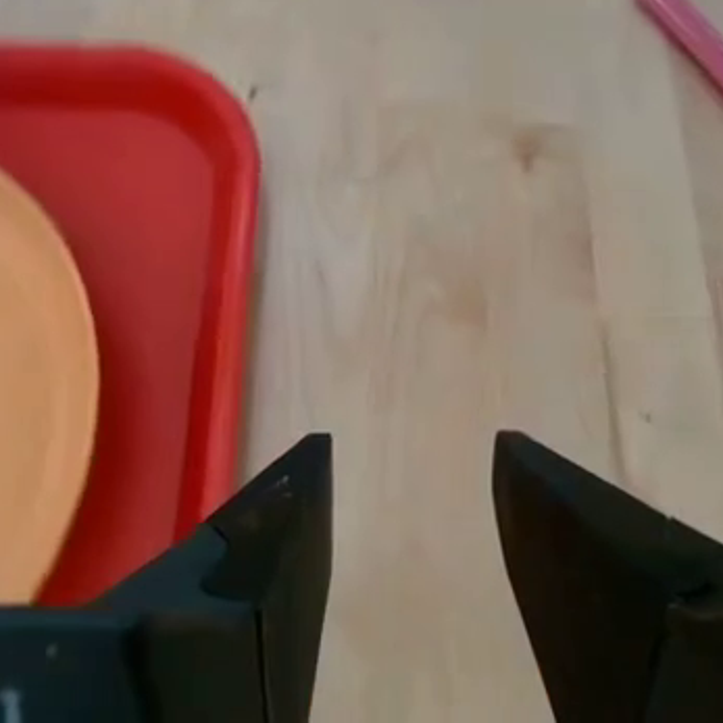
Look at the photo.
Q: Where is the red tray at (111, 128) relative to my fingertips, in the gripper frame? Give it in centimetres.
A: 11.9cm to the left, 4.8cm up, 22.3cm forward
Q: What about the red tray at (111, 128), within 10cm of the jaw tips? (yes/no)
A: no
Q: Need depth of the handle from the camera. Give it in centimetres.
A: around 32.1cm
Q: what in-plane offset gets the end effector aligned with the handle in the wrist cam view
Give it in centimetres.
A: 13.9cm to the right, 10.2cm up
